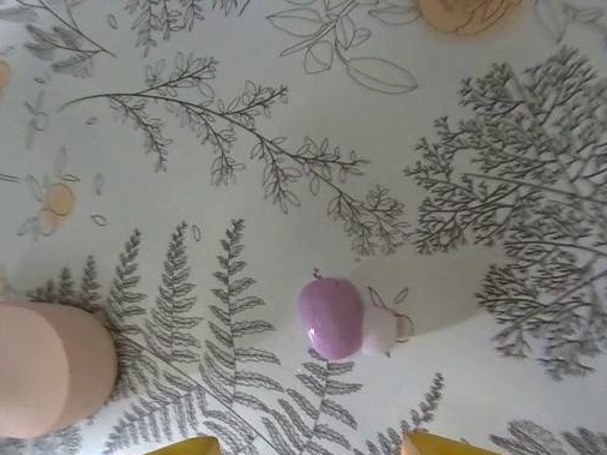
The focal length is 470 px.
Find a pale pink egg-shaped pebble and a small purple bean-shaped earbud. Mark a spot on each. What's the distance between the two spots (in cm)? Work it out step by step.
Pale pink egg-shaped pebble: at (24, 367), depth ≈ 13.7 cm
Small purple bean-shaped earbud: at (332, 316), depth ≈ 12.0 cm
Offset in the image plane ≈ 9.1 cm
Depth offset = 13.7 - 12.0 = 1.7 cm
Total distance = sqrt(offset in the image plane^2 + depth offset^2) = sqrt(9.1^2 + 1.7^2) = 9.3 cm
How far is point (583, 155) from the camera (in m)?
0.110
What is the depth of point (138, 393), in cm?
15.3
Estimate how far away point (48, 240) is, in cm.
16.7
